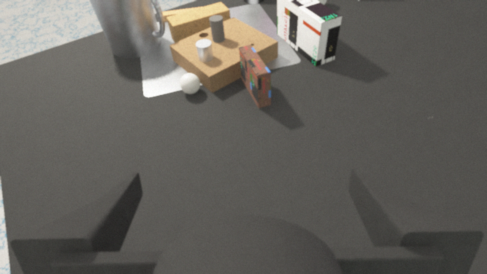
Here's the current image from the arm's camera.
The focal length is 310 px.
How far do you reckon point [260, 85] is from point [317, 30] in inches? about 5 inches
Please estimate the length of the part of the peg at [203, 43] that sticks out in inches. about 1 inch
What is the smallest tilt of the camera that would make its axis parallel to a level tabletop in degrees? about 48°
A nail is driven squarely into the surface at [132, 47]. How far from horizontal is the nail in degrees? about 1°
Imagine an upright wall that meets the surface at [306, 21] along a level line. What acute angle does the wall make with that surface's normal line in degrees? about 90°
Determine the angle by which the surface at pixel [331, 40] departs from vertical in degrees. about 0°
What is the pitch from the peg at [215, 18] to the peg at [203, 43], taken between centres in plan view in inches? about 2 inches
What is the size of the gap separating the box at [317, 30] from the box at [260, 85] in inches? about 4 inches
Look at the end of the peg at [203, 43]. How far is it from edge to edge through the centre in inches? about 1 inch
